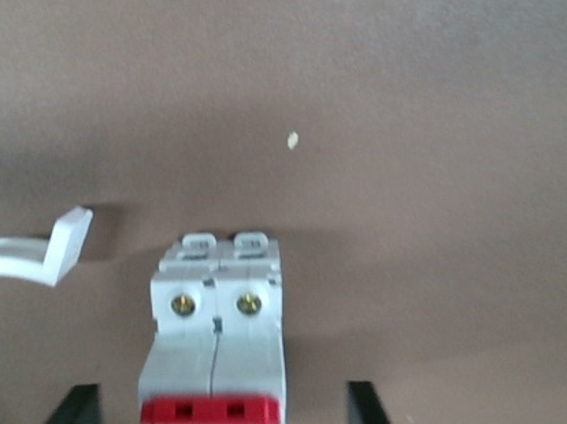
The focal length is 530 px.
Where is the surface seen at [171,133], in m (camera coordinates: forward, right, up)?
(0.173, -0.037, 0.026)

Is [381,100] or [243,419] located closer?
[243,419]

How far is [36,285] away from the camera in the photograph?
186 mm

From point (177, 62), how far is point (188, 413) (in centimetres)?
10.5

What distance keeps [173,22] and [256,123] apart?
0.041 meters

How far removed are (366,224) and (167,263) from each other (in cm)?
6.9

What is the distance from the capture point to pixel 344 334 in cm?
19.5

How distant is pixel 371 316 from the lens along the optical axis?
7.60 inches

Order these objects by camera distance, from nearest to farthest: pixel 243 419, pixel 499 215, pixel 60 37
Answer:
pixel 243 419 < pixel 60 37 < pixel 499 215

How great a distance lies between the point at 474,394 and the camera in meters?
0.203

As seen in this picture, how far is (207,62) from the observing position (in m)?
0.168

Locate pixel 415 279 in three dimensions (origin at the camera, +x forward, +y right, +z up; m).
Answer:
(0.190, 0.046, -0.024)

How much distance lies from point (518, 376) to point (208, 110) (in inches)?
5.89

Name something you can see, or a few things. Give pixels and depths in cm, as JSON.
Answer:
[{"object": "breaker", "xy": [218, 406], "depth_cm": 12.4}]

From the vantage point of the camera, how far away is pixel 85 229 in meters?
0.178

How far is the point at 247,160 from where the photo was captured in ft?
0.579

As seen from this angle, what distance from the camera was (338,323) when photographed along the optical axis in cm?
19.4

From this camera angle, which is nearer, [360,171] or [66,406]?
[66,406]
